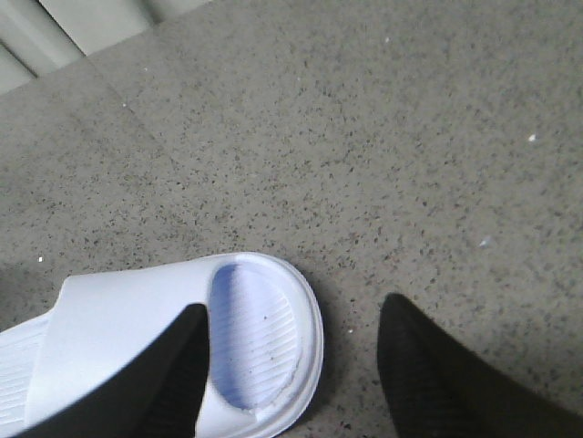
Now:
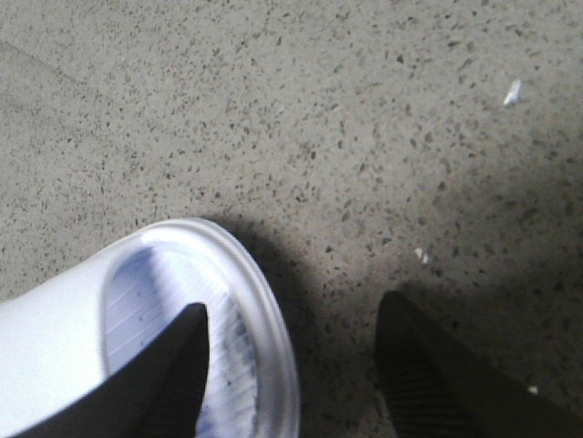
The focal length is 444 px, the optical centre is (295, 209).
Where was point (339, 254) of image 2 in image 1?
[359, 304]
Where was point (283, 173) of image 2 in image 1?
[334, 247]
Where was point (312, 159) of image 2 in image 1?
[355, 243]
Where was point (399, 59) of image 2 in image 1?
[424, 203]
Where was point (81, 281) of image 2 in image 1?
[194, 269]
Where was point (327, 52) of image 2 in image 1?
[381, 185]
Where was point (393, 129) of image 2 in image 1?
[410, 240]
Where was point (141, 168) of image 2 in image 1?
[231, 216]
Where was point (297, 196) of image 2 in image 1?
[339, 263]
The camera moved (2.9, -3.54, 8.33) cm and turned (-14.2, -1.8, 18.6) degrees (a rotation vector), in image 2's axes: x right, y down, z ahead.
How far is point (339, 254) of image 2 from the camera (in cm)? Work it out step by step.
Match in image 1: (359, 304)
Lens distortion: small
Without the rotation = (359, 304) rotated by (14.2, 1.8, -18.6) degrees = (381, 167)
Disparity in y = 167 − 254 = -87 px
Pixels from centre = 167 − 209 = -42 px
Depth = (focal length × move down − pixels from centre × move ahead) / disparity = (444 × (-3.54) − (-42) × 8.33) / (-87) = (-1571.76 − (-349.86)) / (-87) = -1221.9 / (-87) = 14.0 cm
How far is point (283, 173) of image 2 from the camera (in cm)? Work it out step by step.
Match in image 1: (334, 247)
Lens distortion: small
Without the rotation = (334, 247) rotated by (14.2, 1.8, -18.6) degrees = (341, 121)
Disparity in x = 341 − 283 = 58 px
Pixels from centre = 341 − 295 = 46 px
Depth = (focal length × move right − pixels from centre × move ahead) / disparity = (444 × 2.9 − 46 × 8.33) / 58 = (1287.6 − 383.18) / 58 = 904.42 / 58 = 15.6 cm
